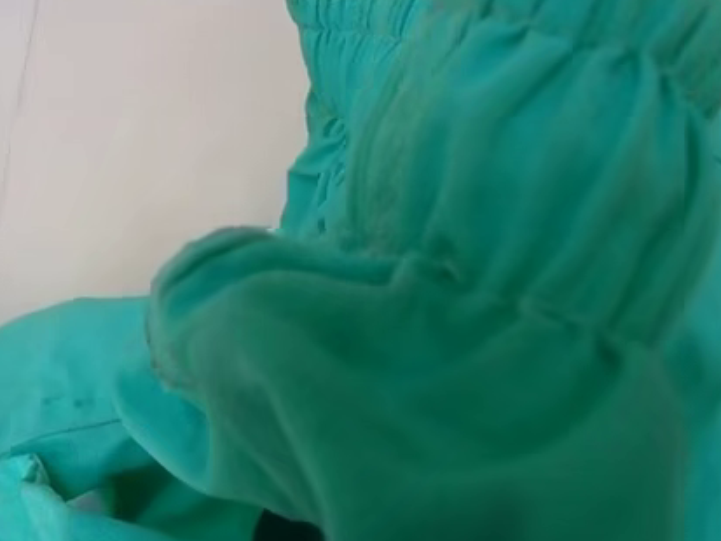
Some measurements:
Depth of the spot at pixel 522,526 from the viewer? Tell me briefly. It's about 2.5 in away.
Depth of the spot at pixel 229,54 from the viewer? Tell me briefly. It's about 10.7 in away.
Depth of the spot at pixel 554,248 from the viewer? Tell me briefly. It's about 2.9 in away.
